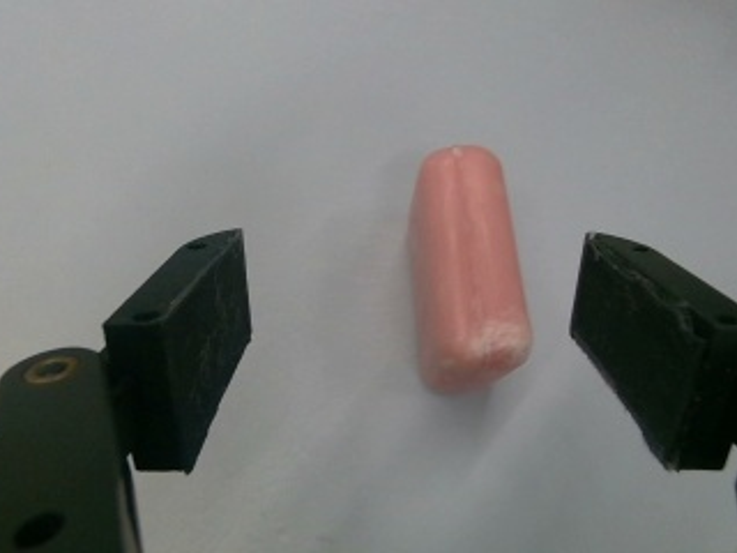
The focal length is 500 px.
1. What's the z-distance of the spot at pixel (570,427) from the camera?
[A] 37 cm
[B] 10 cm
[C] 19 cm
C
2. What's the z-distance of the spot at pixel (44,109) from the camera?
[A] 24 cm
[B] 39 cm
A
3. What's the z-distance of the spot at pixel (715,256) from the camera?
[A] 7 cm
[B] 37 cm
[C] 21 cm
[D] 12 cm
C
4. What's the z-distance of the spot at pixel (371,420) from the camera?
[A] 31 cm
[B] 19 cm
B
5. What's the z-distance of the spot at pixel (86,353) from the camera?
[A] 8 cm
[B] 16 cm
A
